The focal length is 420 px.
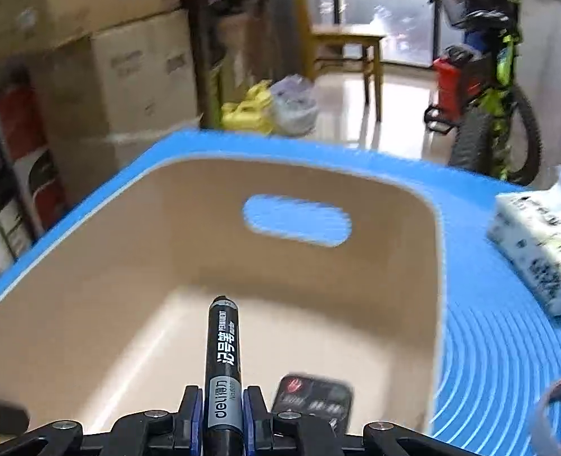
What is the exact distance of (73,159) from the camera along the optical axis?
3.290 ft

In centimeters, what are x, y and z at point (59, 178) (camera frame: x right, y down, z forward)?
(-62.2, -16.3, 108.8)

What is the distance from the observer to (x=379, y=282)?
0.29 meters

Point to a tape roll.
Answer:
(555, 441)

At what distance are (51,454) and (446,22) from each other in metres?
3.21

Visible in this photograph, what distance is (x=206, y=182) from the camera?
30.8cm

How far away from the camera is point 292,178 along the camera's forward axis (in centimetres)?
29.2

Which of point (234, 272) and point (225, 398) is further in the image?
point (234, 272)

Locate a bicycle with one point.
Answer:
[491,92]

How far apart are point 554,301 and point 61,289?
38.9cm

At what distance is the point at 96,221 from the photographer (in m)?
0.24

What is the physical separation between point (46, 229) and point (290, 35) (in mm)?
1470

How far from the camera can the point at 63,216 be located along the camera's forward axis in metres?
1.14

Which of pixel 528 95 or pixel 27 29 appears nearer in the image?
pixel 27 29

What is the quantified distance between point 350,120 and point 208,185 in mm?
1886

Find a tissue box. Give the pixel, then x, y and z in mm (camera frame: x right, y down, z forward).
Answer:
(555, 255), at (246, 12, 317)

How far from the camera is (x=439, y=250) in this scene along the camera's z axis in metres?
0.21

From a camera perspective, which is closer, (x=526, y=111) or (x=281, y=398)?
(x=281, y=398)

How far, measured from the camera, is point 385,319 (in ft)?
0.97

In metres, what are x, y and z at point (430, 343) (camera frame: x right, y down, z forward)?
(0.067, 0.048, 0.171)

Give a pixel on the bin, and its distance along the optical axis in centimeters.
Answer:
(170, 272), 32.6 centimeters

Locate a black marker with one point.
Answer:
(222,356)
